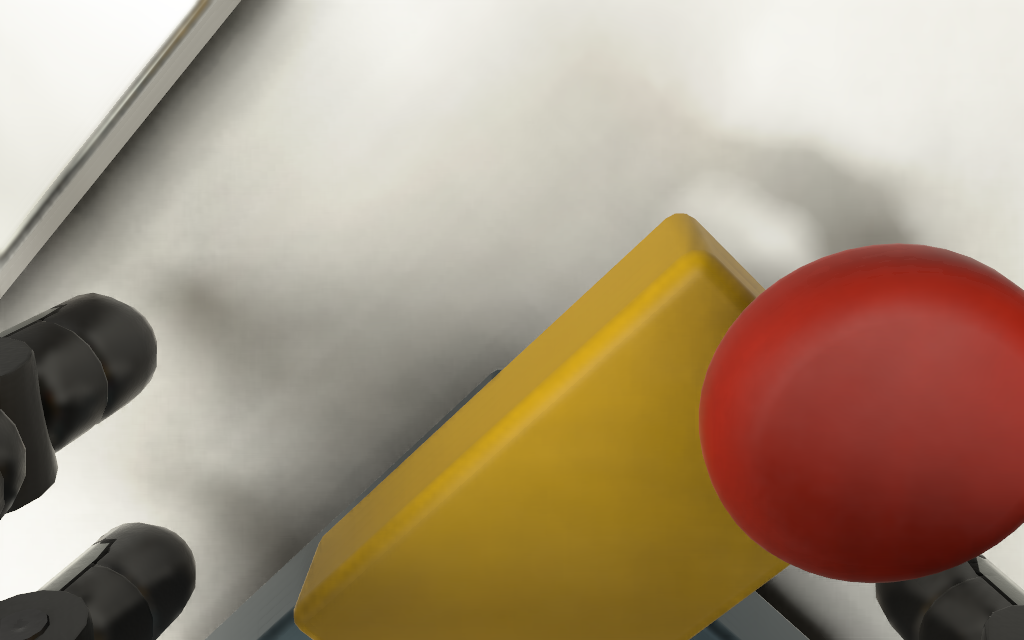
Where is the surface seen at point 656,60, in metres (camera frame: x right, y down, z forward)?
(0.021, -0.038, 0.135)

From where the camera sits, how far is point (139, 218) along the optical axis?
5.79 inches

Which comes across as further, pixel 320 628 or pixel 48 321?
pixel 48 321

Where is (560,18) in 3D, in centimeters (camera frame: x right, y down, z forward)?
(0.7, -4.3, 13.4)

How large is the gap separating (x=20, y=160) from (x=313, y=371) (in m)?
0.054

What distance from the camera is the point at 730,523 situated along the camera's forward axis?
8.6cm

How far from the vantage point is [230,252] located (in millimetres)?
149

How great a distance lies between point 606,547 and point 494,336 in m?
0.069

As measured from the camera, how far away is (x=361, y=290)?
15.0 cm

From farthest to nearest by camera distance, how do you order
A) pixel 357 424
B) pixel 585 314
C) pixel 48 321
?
pixel 357 424 → pixel 48 321 → pixel 585 314

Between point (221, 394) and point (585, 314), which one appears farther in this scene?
point (221, 394)

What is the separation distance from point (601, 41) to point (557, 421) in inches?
2.84

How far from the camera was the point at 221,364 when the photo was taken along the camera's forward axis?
0.512ft

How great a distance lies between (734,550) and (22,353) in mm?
81

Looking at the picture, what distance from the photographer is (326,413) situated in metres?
0.159

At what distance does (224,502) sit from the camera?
166 millimetres

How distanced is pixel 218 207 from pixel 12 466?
0.058m

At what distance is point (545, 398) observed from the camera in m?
0.082

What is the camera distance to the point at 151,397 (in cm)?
15.9

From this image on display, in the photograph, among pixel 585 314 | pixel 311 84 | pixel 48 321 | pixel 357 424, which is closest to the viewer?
pixel 585 314

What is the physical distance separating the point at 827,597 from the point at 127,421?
0.419 ft

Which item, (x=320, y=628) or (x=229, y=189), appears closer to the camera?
(x=320, y=628)

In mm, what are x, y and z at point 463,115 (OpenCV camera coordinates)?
(-7, -30, 139)
